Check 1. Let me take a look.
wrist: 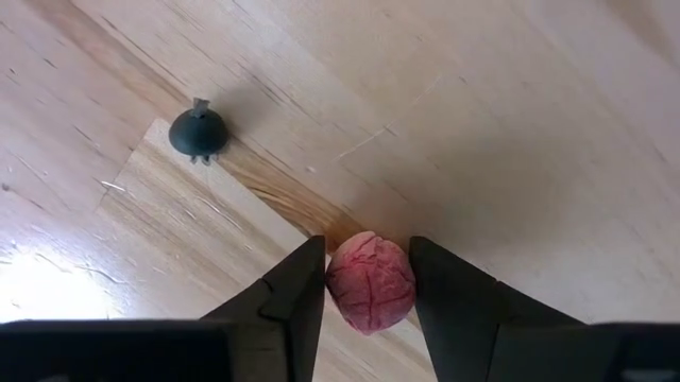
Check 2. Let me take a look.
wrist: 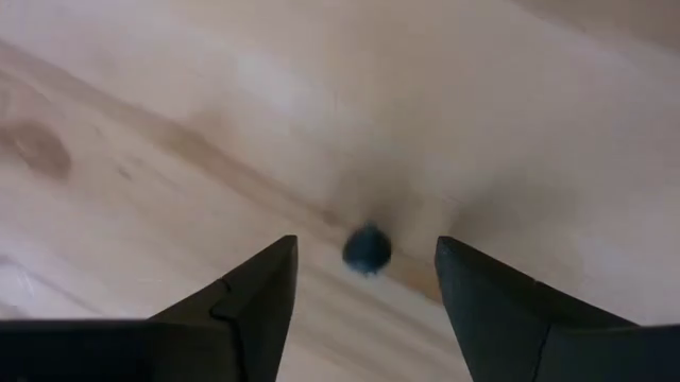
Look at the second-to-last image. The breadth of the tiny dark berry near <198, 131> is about 15 mm.
